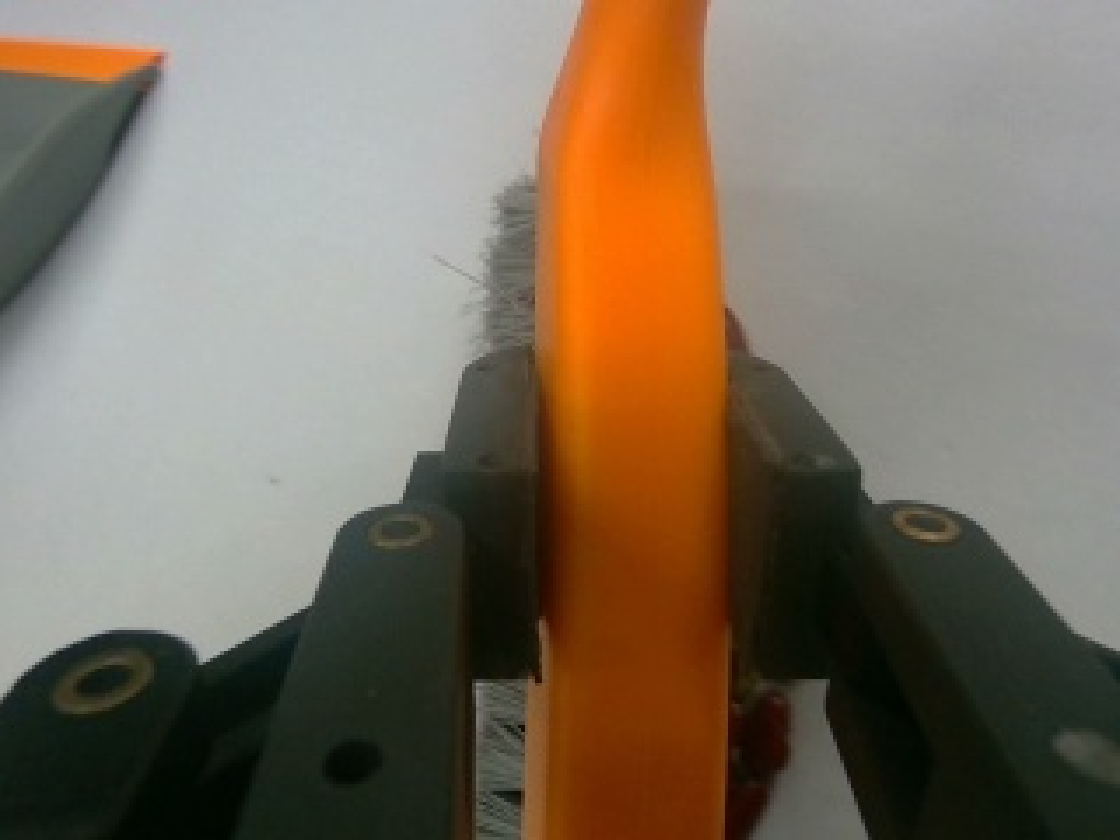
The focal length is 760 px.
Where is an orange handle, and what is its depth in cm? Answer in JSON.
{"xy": [628, 708], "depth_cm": 8.0}
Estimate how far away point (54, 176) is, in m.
0.223
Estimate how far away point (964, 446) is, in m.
0.132
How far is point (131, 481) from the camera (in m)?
0.202
